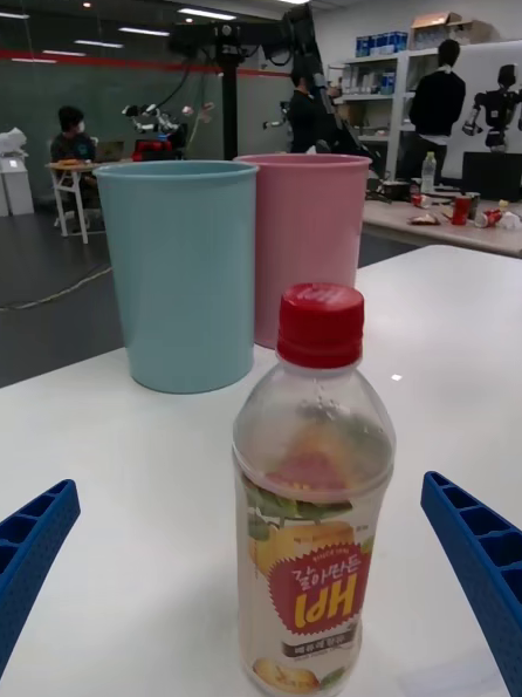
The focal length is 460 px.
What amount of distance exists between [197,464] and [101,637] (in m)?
0.156

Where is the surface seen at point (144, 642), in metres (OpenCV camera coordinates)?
(-0.066, 0.167, 0.253)

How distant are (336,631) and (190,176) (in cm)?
35.1

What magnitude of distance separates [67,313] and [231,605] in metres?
3.107

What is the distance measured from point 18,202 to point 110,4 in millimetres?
3062

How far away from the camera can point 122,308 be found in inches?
19.04

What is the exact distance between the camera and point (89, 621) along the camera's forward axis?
0.868 ft

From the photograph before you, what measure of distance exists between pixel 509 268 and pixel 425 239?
79.6 centimetres

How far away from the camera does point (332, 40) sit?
306.37 inches

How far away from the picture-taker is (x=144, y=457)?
0.400 m

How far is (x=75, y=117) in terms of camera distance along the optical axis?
463.0cm

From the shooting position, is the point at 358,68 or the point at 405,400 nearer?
the point at 405,400

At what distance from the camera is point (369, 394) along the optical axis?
0.577 ft

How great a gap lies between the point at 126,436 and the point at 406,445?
0.259 m

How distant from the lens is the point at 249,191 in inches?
17.57

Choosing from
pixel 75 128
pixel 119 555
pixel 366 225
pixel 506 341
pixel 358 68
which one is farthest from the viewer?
pixel 358 68

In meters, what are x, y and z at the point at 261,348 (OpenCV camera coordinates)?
(0.001, 0.000, 0.598)

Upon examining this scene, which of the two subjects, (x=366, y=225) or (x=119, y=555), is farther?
(x=366, y=225)

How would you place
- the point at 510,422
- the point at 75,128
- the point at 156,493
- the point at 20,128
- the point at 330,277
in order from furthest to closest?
1. the point at 20,128
2. the point at 75,128
3. the point at 330,277
4. the point at 510,422
5. the point at 156,493

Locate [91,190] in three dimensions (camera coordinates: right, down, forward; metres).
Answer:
(-1.867, -1.743, 5.061)

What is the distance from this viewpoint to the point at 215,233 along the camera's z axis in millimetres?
429

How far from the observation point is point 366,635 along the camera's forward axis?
259mm

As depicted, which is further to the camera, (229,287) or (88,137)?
(88,137)
